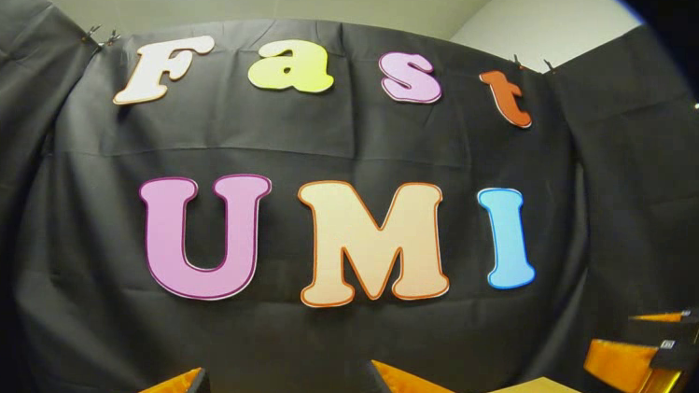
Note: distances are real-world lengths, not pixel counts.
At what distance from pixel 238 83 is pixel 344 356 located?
2.693ft

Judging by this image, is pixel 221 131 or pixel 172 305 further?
pixel 221 131

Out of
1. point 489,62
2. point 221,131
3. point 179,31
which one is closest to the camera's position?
point 221,131

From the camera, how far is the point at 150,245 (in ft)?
1.734

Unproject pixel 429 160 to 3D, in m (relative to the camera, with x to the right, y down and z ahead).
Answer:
(0.208, -0.109, 0.748)

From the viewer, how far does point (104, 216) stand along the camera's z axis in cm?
52.1

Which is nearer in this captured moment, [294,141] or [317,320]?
[317,320]

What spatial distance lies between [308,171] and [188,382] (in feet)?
1.950

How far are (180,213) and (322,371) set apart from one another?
1.670 feet

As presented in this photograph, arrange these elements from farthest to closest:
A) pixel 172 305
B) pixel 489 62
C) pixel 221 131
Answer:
pixel 489 62 > pixel 221 131 > pixel 172 305

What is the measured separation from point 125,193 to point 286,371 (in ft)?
1.978

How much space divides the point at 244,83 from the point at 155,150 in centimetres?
31.5

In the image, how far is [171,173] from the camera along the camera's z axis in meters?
0.599

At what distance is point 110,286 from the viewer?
1.573 ft

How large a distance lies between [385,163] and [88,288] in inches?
31.46

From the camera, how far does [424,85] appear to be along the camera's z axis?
857mm

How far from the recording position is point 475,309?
624mm

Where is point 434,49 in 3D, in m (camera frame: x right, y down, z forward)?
(0.332, -0.603, 0.925)

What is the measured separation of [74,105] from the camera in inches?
23.06

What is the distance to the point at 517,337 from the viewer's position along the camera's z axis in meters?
0.634

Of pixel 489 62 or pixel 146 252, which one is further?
pixel 489 62

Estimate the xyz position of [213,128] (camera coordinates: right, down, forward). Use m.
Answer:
(-0.327, -0.204, 0.673)

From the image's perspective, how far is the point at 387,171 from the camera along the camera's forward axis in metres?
0.712
